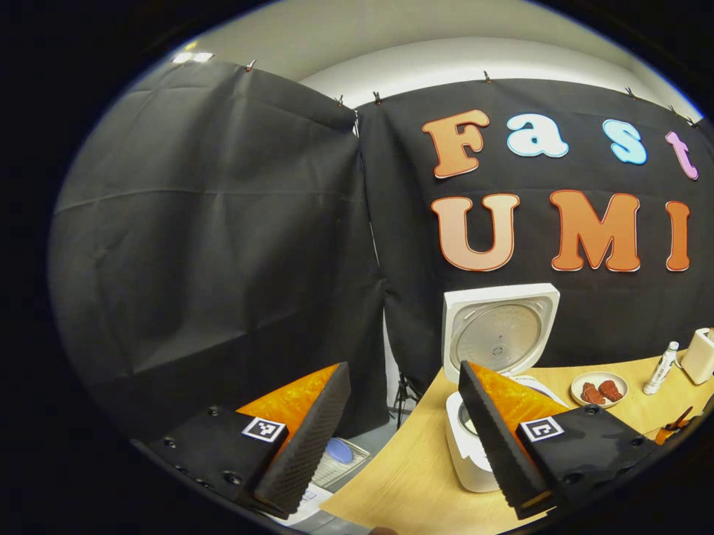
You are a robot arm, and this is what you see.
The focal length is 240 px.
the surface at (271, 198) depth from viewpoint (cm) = 65.2
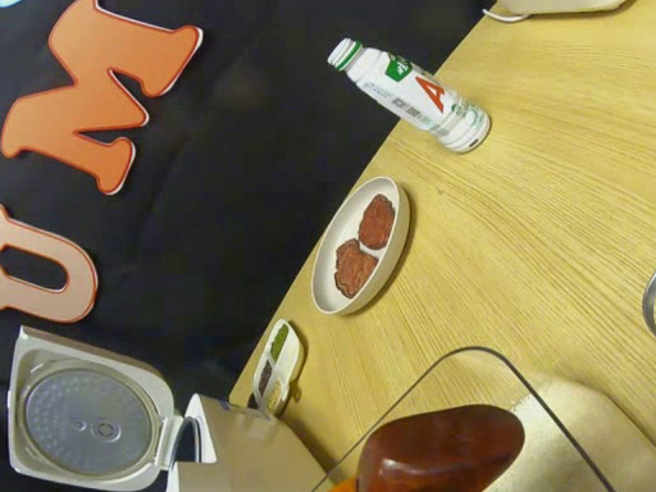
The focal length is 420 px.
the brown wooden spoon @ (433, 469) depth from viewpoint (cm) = 6.4
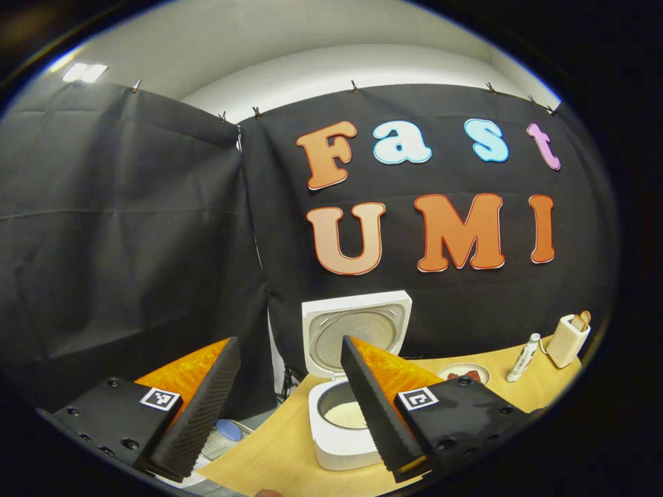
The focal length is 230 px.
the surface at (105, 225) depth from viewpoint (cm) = 35.9
